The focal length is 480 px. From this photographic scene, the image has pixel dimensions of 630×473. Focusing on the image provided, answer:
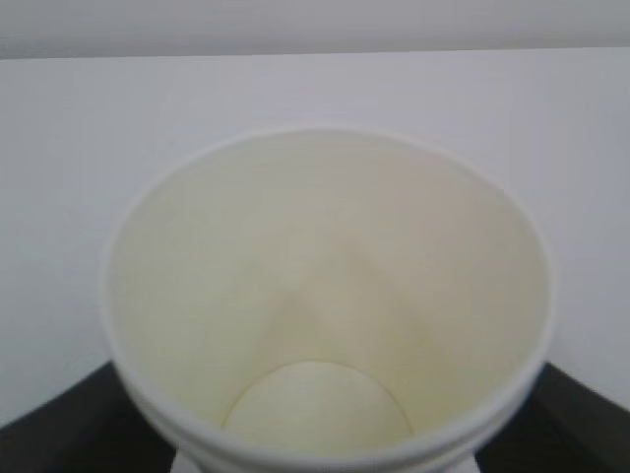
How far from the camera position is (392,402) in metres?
0.141

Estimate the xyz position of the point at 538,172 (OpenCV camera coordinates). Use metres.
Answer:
(0.111, -0.023, 0.241)

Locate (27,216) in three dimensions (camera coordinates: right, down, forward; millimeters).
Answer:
(-120, -2, 203)

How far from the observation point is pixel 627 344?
165mm

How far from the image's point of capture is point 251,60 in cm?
33.1

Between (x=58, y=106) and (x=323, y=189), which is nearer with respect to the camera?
(x=323, y=189)

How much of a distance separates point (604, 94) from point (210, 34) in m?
0.271

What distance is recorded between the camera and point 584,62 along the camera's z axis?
0.346 meters

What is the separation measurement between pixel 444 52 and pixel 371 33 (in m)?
0.057

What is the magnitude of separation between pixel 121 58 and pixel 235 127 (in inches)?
4.79

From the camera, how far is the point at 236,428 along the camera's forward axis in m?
0.135

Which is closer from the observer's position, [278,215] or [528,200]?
[278,215]

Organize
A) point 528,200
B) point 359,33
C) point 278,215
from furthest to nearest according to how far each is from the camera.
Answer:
1. point 359,33
2. point 528,200
3. point 278,215

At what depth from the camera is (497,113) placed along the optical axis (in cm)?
28.6

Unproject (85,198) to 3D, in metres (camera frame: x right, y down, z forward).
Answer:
(-0.101, -0.010, 0.214)

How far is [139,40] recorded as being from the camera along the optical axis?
1.167 feet

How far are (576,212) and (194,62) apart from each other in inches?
9.69

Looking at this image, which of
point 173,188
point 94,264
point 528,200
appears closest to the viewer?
point 173,188

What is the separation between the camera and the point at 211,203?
9.6 centimetres

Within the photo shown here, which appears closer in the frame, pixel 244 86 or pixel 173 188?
pixel 173 188

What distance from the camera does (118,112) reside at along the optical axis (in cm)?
27.1

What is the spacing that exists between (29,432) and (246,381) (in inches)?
2.93
